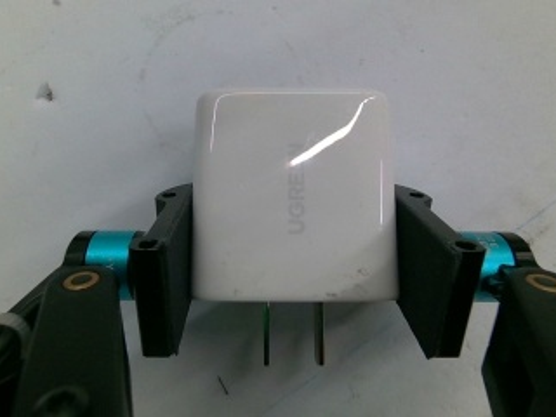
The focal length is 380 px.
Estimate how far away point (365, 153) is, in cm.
7.5
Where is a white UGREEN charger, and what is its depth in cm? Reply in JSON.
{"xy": [294, 212], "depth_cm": 7.3}
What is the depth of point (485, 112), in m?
0.114
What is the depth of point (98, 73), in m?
0.117
